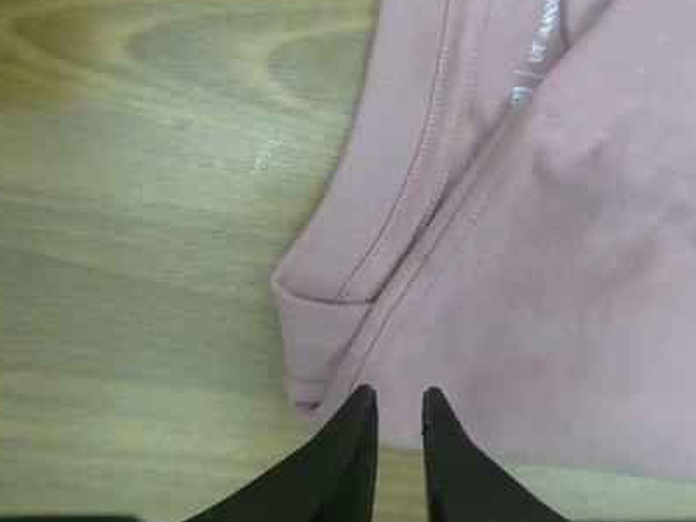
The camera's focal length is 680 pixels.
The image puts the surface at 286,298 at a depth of 183 millimeters.
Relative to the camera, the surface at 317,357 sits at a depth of 186 millimeters.
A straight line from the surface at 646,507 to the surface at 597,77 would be 127 millimeters long.
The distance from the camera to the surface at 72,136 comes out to 188 millimeters.
